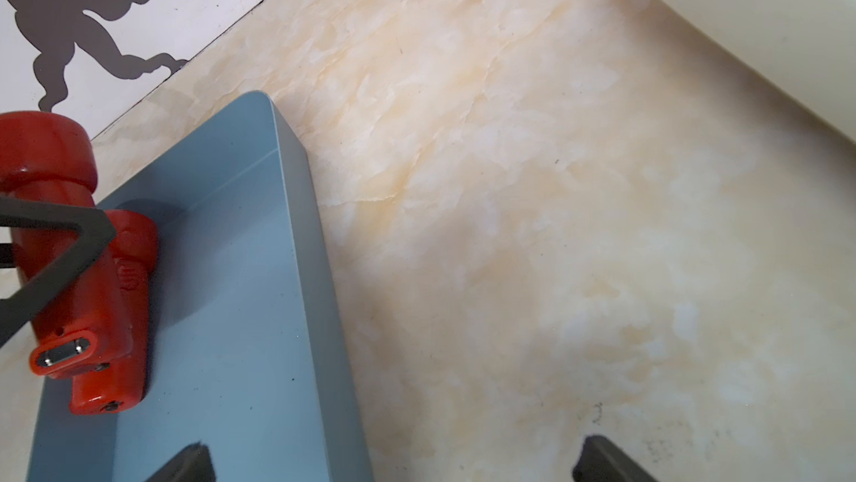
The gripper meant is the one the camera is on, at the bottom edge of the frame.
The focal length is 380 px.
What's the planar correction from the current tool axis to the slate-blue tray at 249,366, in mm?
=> left 85, down 63
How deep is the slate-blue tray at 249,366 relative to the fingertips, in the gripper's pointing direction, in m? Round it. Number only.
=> 0.10
